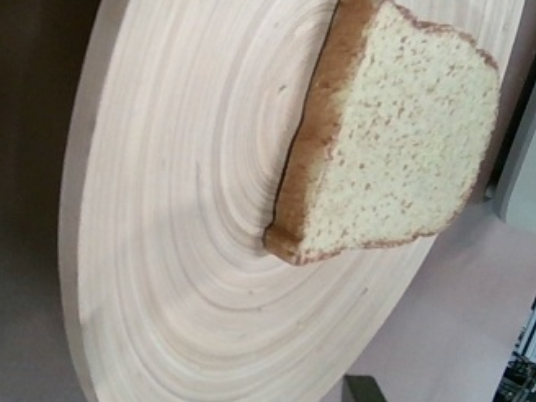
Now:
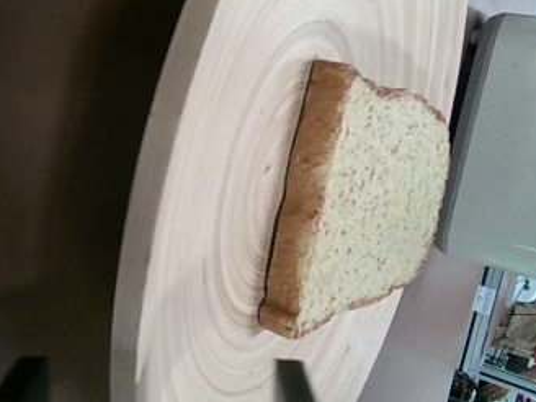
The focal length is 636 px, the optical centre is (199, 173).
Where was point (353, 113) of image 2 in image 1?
[381, 40]
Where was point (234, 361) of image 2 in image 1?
[232, 279]
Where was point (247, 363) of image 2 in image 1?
[247, 283]
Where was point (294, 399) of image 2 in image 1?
on the gripper
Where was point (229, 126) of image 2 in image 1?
[234, 33]
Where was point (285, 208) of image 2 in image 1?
[301, 133]
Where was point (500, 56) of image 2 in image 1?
out of view
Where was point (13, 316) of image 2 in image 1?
out of view
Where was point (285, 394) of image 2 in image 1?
on the gripper
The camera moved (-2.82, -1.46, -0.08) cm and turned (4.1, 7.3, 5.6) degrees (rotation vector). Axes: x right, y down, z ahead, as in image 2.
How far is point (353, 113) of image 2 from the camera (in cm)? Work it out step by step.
Match in image 1: (381, 40)
Lens distortion: small
With the camera's turn undone = (381, 40) rotated by (-4.1, -7.3, -5.6) degrees = (283, 77)
Shift in x = 283 - 353 = -70 px
Pixels from centre = 283 - 199 = 84 px
Depth = (focal length · move right - pixels from centre · move ahead) / shift = (636 · (-2.82) - 84 · (-0.08)) / (-70) = (-1793.52 - (-6.72)) / (-70) = -1786.8 / (-70) = 25.5 cm
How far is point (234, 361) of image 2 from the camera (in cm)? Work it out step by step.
Match in image 1: (232, 279)
Lens distortion: small
With the camera's turn undone = (232, 279) rotated by (-4.1, -7.3, -5.6) degrees = (163, 327)
Shift in x = 163 - 234 = -71 px
Pixels from centre = 163 - 199 = -36 px
Depth = (focal length · move right - pixels from centre · move ahead) / shift = (636 · (-2.82) - (-36) · (-0.08)) / (-71) = (-1793.52 - 2.88) / (-71) = -1796.4 / (-71) = 25.3 cm
